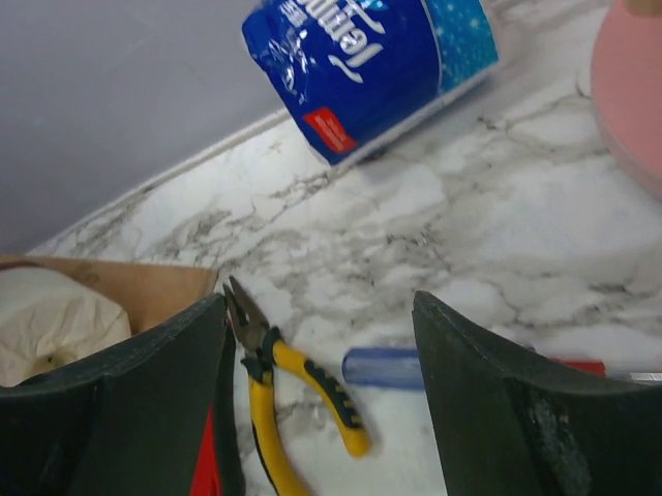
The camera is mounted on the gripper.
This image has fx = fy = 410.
- Which way, and how far, should the hand shift sideways to be centered on the bare white paper towel roll at 56,320 (millimetres)? Format: JSON Use signs: + is right.
- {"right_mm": -178}
- Along the line the hand is pointing, how far ahead of the fingertips does the bare white paper towel roll at 56,320 lie (millimetres)? Format: JSON
- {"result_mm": 56}
